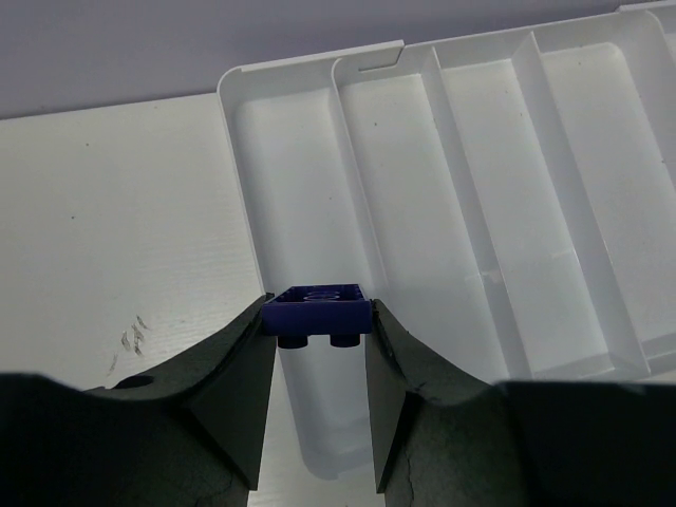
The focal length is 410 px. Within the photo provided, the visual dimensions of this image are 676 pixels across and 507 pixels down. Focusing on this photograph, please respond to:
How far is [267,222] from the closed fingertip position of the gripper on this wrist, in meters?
0.162

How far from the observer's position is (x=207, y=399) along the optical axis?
70 millimetres

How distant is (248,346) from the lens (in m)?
0.102

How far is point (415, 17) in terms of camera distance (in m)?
0.290

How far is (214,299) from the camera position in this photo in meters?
0.292

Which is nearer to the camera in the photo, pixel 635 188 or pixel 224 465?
pixel 224 465

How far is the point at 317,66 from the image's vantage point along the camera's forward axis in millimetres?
292

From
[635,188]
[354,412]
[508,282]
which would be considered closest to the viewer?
[354,412]

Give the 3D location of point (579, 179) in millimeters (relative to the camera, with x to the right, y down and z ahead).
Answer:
(177, -56, 298)

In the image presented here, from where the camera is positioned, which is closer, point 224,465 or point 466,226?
point 224,465

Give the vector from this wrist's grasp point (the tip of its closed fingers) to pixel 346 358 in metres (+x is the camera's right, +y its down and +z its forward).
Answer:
(0.013, 0.054, 0.139)

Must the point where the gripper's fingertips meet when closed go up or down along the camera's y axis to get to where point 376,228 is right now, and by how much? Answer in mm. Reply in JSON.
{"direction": "up", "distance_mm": 38}

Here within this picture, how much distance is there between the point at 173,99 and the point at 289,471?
0.284 metres

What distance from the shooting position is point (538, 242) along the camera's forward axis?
0.314 metres

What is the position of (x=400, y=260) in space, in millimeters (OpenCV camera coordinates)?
(47, 3, 303)

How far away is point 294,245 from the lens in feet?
0.982

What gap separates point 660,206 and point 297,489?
0.352 meters

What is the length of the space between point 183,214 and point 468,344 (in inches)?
8.92

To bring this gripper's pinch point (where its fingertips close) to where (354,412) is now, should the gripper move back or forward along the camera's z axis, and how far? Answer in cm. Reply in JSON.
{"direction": "forward", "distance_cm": 13.3}

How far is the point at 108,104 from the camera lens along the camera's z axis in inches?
12.35

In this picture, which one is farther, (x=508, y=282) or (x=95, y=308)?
(x=508, y=282)

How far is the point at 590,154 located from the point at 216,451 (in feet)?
1.192

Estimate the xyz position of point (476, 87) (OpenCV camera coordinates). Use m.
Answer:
(0.114, -0.137, 0.334)

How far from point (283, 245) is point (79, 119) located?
0.183m

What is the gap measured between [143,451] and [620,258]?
36.2 cm

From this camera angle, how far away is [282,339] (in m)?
0.126

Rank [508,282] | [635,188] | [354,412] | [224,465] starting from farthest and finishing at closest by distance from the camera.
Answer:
[635,188], [508,282], [354,412], [224,465]
